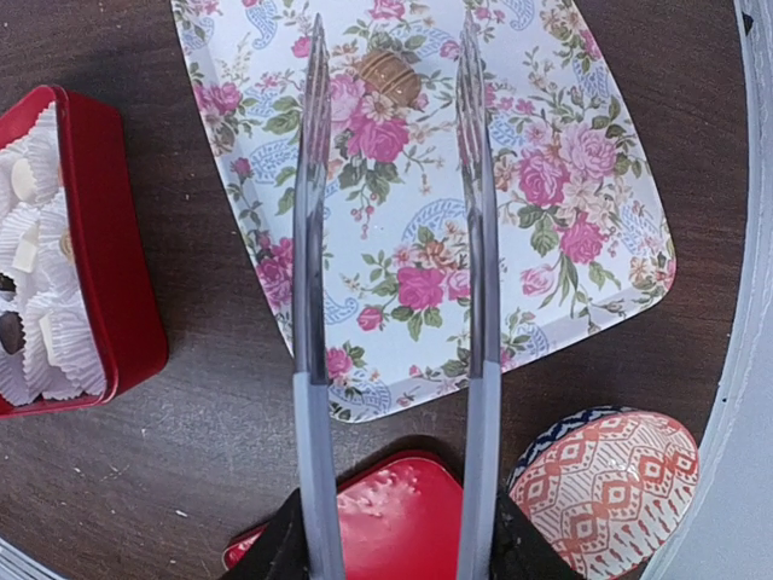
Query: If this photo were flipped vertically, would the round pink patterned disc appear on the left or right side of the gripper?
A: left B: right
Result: B
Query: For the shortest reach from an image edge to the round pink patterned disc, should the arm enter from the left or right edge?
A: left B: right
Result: B
